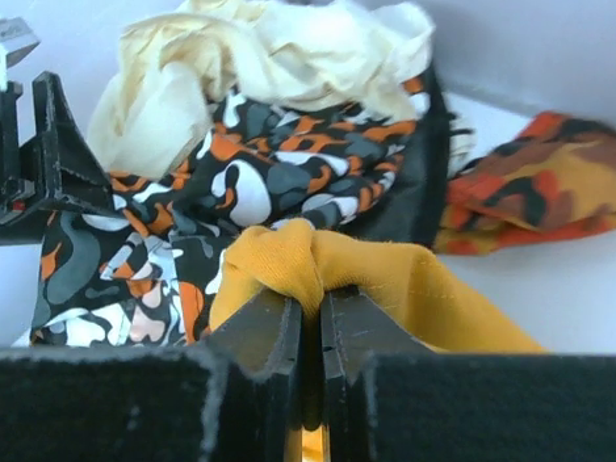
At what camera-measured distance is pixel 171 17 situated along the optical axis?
0.500m

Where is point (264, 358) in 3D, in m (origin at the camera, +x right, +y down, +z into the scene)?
(-0.006, 0.018, 0.075)

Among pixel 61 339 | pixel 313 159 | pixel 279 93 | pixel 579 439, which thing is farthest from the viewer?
pixel 279 93

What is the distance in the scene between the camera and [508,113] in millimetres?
603

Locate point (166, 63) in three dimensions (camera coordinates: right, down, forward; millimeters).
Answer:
(-144, -170, 513)

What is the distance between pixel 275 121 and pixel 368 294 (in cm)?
42.8

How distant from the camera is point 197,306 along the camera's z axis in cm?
37.8

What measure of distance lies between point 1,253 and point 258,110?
0.394 metres

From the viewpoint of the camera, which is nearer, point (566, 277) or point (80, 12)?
point (566, 277)

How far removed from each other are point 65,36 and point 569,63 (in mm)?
565

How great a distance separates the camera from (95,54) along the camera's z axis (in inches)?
24.47

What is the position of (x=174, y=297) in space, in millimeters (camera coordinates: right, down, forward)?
(-100, 49, 390)

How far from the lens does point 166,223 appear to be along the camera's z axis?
40.6cm

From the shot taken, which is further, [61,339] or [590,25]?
[590,25]

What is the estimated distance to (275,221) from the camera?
44.4 centimetres

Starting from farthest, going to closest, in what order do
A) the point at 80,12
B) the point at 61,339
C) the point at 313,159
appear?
the point at 80,12 > the point at 313,159 > the point at 61,339

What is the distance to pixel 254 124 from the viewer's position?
0.523 meters

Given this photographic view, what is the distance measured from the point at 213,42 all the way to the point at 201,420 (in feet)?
1.778

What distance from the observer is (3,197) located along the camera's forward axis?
0.344m

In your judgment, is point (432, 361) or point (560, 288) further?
point (560, 288)

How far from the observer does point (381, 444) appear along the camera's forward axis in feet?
0.102

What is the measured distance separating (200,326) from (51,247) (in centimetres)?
12.3

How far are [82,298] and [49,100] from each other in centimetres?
14.4
